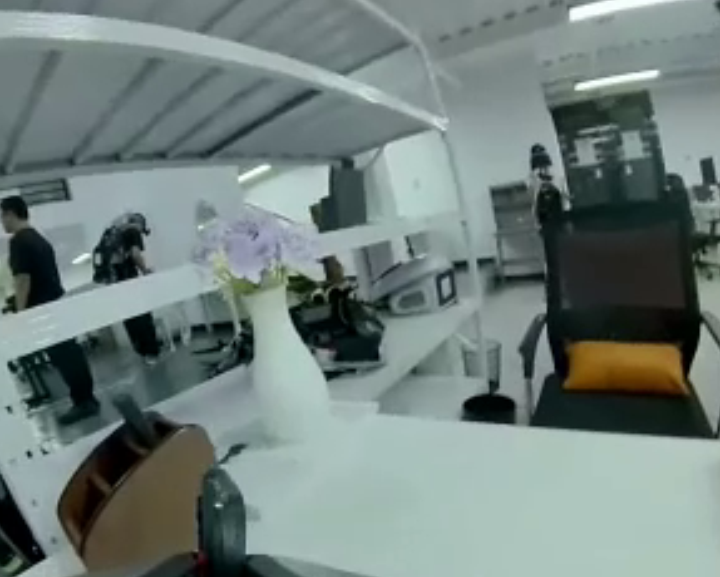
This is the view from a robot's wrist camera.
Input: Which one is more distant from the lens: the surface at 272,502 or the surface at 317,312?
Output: the surface at 317,312
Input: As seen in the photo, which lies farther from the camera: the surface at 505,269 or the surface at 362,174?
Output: the surface at 505,269
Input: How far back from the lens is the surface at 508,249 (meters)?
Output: 5.00 m
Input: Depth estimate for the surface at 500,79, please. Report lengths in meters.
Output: 4.64 m
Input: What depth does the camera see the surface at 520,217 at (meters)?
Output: 4.87 m
